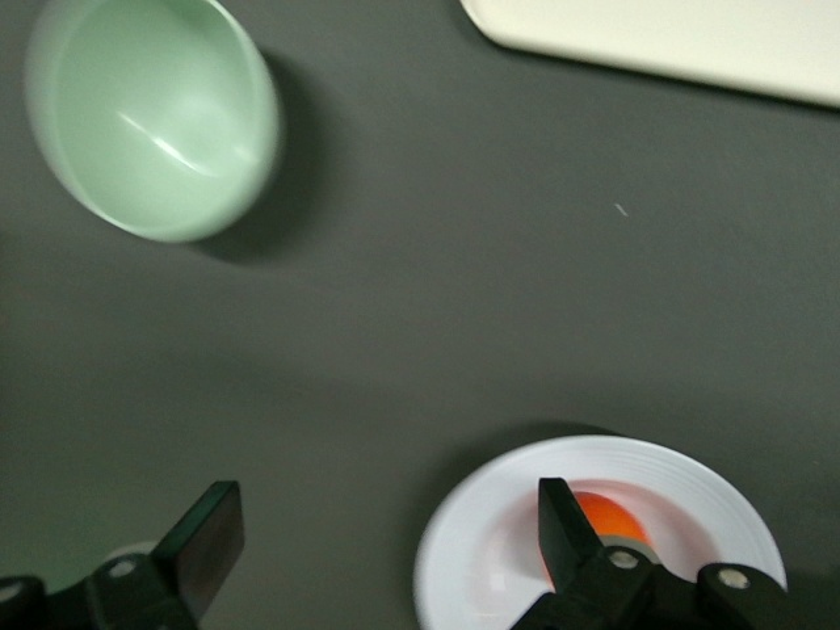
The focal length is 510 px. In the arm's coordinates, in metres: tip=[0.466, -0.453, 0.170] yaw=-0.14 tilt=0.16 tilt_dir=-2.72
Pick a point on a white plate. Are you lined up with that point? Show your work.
White plate: pixel (479, 574)
Spot straight below the gripper: (445, 369)
Gap right in the image ≈ 0.024 m
Gap up in the image ≈ -0.136 m
Image right, in the arm's axes = (cos(yaw), sin(yaw)) = (cos(-0.14), sin(-0.14)) = (0.990, -0.140)
Image up, in the arm's axes = (-sin(yaw), cos(yaw)) = (0.140, 0.990)
Move = gap right × image right + gap up × image up = 0.024 × (0.990, -0.140) + (-0.136) × (0.140, 0.990) = (0.005, -0.138) m
Target = tip + move = (0.466, -0.453) + (0.005, -0.138) = (0.471, -0.591) m
Distance to move = √(0.005² + (-0.138)²) = 0.138 m
Lined up (within 0.02 m)? 0.138 ≥ 0.02, so no
